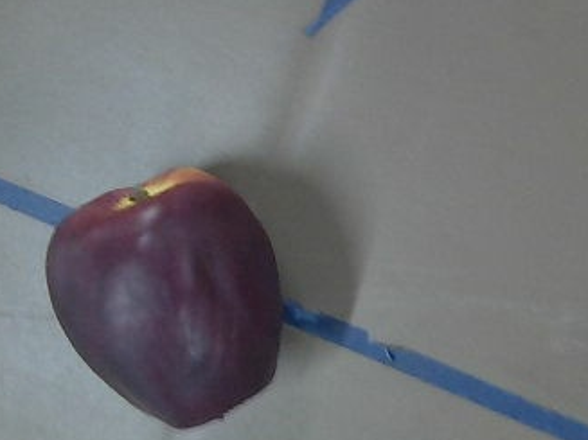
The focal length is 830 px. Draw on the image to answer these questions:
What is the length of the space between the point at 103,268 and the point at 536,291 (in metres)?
0.147

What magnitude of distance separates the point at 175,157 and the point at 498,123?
0.385 ft

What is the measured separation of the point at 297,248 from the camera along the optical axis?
12.04 inches

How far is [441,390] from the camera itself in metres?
0.301

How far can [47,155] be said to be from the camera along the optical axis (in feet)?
1.057

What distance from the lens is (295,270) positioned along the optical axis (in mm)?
307

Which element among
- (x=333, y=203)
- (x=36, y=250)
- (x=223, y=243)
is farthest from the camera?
(x=36, y=250)

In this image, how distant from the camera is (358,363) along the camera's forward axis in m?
0.307

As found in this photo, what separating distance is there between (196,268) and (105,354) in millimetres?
42

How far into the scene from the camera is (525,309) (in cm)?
29.0

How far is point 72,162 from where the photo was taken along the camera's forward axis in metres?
0.320

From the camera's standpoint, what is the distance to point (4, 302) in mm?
335

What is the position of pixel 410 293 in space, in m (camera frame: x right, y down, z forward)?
(0.042, 0.027, 0.299)

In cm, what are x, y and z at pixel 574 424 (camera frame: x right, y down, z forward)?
(10.2, 7.5, 29.2)

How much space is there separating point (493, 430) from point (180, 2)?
191mm

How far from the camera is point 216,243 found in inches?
10.31

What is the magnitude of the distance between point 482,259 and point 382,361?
0.054 metres

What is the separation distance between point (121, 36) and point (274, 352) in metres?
0.126

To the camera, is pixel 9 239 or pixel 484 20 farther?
pixel 9 239

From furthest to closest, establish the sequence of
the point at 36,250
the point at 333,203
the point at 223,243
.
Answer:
the point at 36,250
the point at 333,203
the point at 223,243

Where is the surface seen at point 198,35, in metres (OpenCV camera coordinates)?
(-0.033, -0.065, 0.303)

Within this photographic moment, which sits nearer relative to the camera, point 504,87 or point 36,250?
point 504,87

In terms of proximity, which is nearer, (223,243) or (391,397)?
(223,243)
